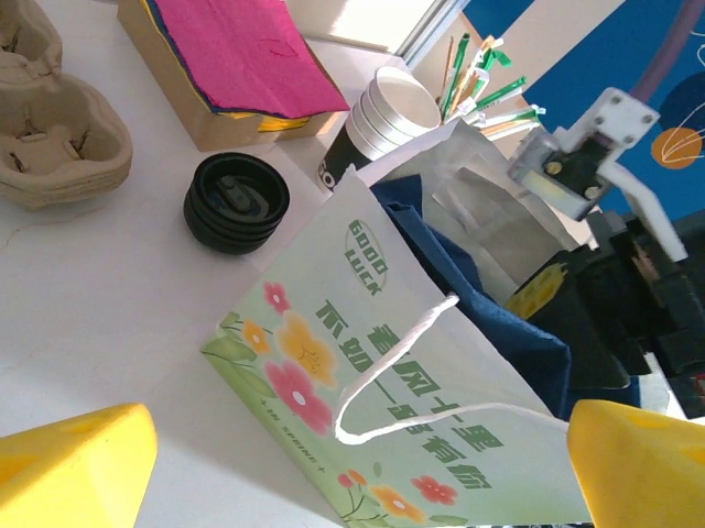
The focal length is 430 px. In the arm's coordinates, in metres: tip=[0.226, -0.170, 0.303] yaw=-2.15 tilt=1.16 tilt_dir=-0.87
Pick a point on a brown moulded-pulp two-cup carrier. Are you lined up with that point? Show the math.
Brown moulded-pulp two-cup carrier: pixel (64, 142)
Spot straight below the gripper: (131, 525)
Offset right in the image ≈ -0.135 m
Offset up in the image ≈ 0.270 m
Image right, in the arm's axes = (cos(yaw), sin(yaw)) = (cos(-2.15), sin(-2.15)) = (-0.547, -0.837)
Image up, in the arm's axes = (-sin(yaw), cos(yaw)) = (0.837, -0.547)
Move = offset right · image right + offset up · image up = -0.135 · (-0.547, -0.837) + 0.270 · (0.837, -0.547) = (0.300, -0.035) m
New position = tip + move = (0.226, -0.170) + (0.300, -0.035) = (0.526, -0.205) m
Distance to move = √(0.300² + (-0.035)²) = 0.302 m
Lined up (within 0.02 m)? 0.302 ≥ 0.02, so no
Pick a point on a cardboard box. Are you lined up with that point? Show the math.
Cardboard box: pixel (212, 131)
Spot straight below the gripper: (131, 525)
Offset right in the image ≈ -0.025 m, after correcting for the viewing angle (in raw pixels, the point is right of the landing spot)
Offset up in the image ≈ 0.354 m
Image right, in the arm's axes = (cos(yaw), sin(yaw)) = (cos(-2.15), sin(-2.15)) = (-0.547, -0.837)
Image up, in the arm's axes = (-sin(yaw), cos(yaw)) = (0.837, -0.547)
Move = offset right · image right + offset up · image up = -0.025 · (-0.547, -0.837) + 0.354 · (0.837, -0.547) = (0.310, -0.173) m
New position = tip + move = (0.226, -0.170) + (0.310, -0.173) = (0.536, -0.343) m
Distance to move = √(0.310² + (-0.173)²) = 0.355 m
Lined up (within 0.02 m)? 0.355 ≥ 0.02, so no
